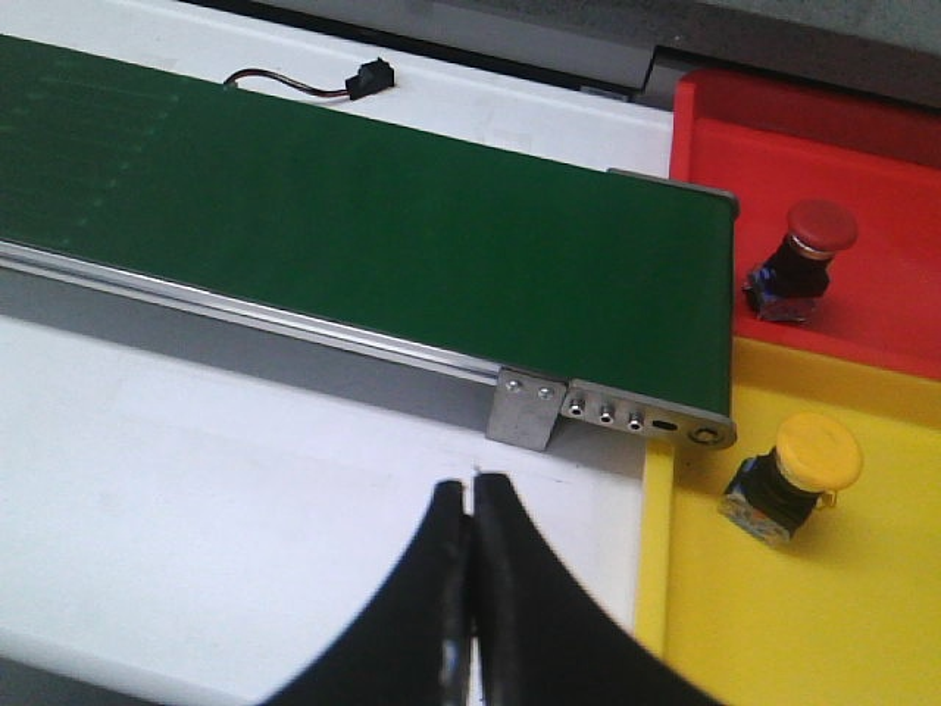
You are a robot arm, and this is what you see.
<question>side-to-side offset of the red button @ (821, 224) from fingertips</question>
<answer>18.9cm right</answer>
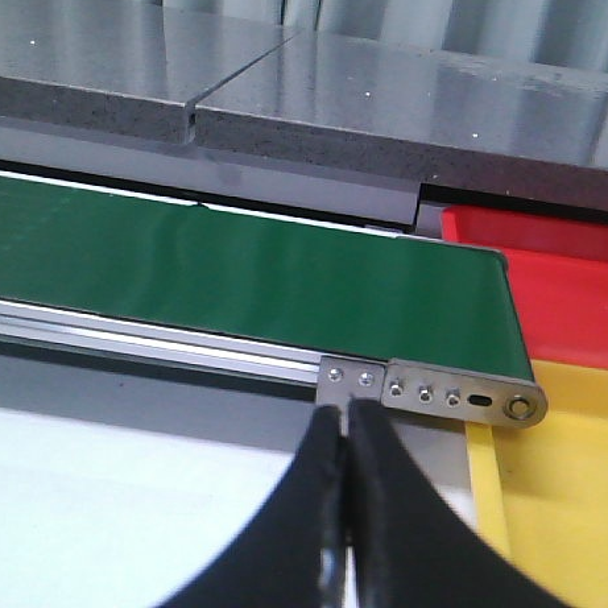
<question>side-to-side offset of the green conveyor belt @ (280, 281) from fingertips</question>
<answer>4.1cm left</answer>
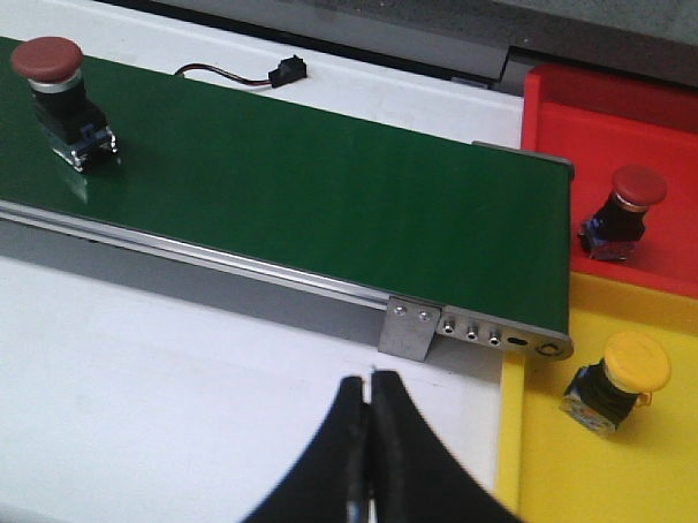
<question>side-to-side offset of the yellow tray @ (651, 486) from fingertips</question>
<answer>17.4cm right</answer>
